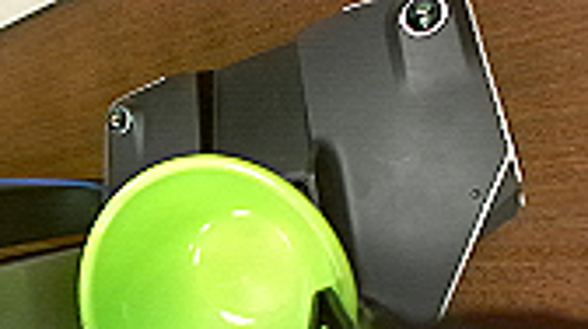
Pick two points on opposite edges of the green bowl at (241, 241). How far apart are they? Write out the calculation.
True span: about 11.3 cm
Endpoints: (89, 241), (337, 241)
Span in pixels = 337 - 89 = 248 px
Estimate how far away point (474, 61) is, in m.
0.378
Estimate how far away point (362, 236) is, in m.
0.387
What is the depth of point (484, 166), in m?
0.354
